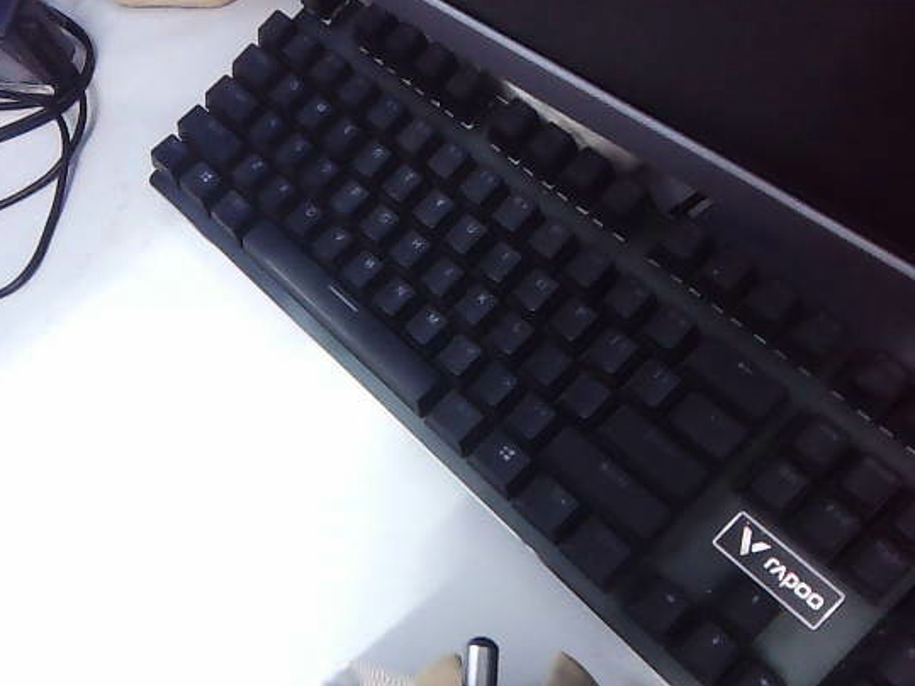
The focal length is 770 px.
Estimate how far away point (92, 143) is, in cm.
41.6
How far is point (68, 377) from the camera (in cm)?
38.0
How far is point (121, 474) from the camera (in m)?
0.361
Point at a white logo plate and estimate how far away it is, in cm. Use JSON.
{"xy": [780, 569], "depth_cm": 26.1}
